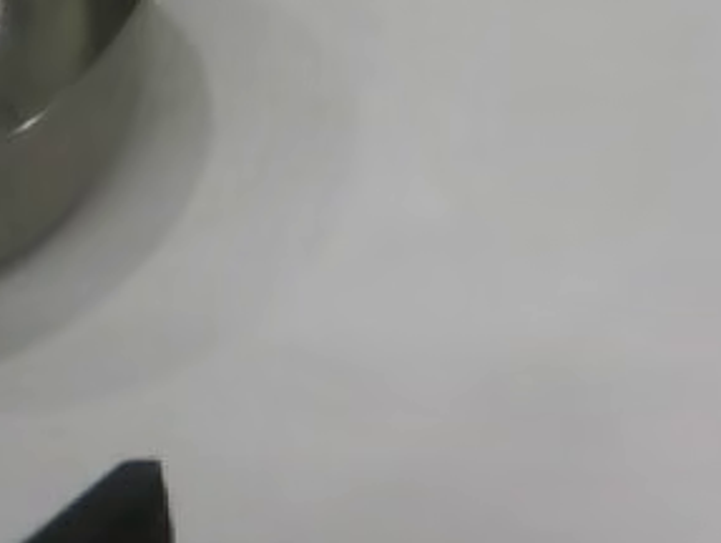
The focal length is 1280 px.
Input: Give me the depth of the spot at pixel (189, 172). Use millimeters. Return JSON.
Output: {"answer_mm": 456}
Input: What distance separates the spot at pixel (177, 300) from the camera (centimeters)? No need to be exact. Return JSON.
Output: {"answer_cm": 42}
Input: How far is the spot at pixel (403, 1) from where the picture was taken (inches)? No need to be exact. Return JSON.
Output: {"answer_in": 20}
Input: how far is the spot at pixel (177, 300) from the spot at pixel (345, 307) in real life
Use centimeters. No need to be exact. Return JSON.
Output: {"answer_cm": 5}
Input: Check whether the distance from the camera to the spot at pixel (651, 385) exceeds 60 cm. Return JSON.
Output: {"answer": false}
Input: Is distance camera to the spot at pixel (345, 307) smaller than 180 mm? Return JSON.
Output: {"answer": false}
